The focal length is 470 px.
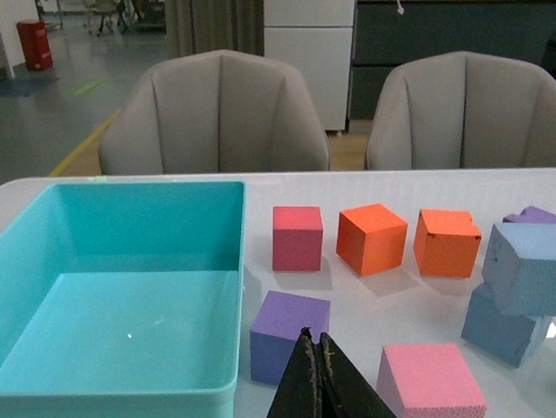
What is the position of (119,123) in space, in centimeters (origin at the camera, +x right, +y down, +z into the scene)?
(-33.6, -18.1, 98.2)

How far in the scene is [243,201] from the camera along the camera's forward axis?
1.835 feet

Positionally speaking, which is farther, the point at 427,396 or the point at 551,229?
the point at 551,229

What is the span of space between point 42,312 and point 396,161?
0.726 m

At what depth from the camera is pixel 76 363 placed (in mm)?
428

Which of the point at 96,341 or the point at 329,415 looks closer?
the point at 329,415

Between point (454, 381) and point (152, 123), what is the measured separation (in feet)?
2.787

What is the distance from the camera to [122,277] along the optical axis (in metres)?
0.552

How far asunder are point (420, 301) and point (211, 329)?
234mm

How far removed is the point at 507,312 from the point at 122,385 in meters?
0.346

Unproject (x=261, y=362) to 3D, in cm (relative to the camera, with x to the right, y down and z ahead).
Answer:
(-1.4, 13.2, 39.5)

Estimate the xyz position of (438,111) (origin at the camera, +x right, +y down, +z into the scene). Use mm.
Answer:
(340, -205, 1009)

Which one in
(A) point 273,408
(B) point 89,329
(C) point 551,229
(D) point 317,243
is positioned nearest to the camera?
(A) point 273,408

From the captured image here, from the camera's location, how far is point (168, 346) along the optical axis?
0.451 metres

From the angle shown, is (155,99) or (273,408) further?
(155,99)

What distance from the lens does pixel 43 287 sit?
0.511 meters

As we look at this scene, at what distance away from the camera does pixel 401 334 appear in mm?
474

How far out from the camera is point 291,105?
973mm

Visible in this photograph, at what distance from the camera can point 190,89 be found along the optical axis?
3.370 ft

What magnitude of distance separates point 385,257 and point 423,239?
4.9 cm

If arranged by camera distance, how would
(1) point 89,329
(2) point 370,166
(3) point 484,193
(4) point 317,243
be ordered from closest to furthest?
(1) point 89,329 < (4) point 317,243 < (3) point 484,193 < (2) point 370,166

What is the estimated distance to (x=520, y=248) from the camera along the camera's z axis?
0.392 m

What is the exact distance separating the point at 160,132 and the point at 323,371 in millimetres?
1009
